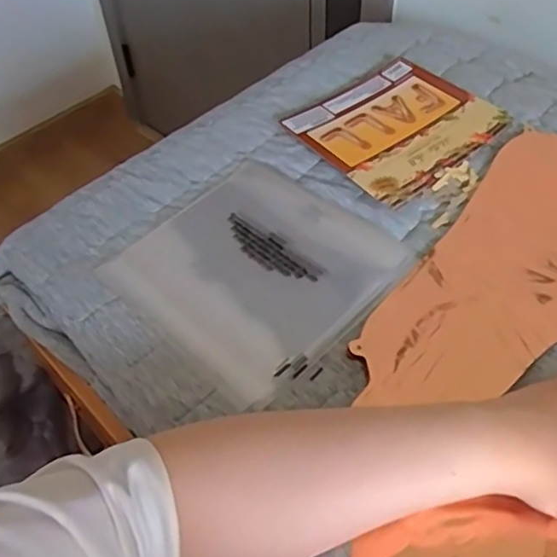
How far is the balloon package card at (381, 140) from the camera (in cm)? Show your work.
Opposite edges: (281, 124), (507, 117)
True size ≈ 25.3 cm
Size in pixels = √((507 - 281)² + (124 - 117)²) = 226 px
Focal length ≈ 610 px
Depth = focal length × true size / size in pixels = 610 × 25.3 / 226 = 68.3 cm
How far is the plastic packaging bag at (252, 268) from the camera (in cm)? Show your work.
Opposite edges: (193, 357), (348, 211)
True size ≈ 19.5 cm
Size in pixels = √((348 - 193)² + (357 - 211)²) = 213 px
Depth = focal length × true size / size in pixels = 610 × 19.5 / 213 = 55.8 cm
